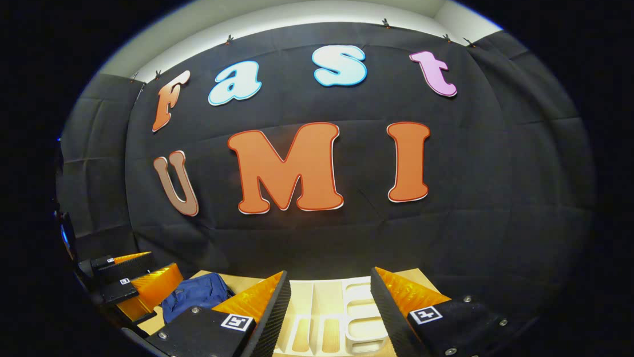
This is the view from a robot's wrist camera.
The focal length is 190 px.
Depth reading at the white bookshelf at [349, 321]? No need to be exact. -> 28 centimeters
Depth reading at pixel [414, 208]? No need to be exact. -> 58 centimeters
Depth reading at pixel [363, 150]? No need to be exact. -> 55 centimeters
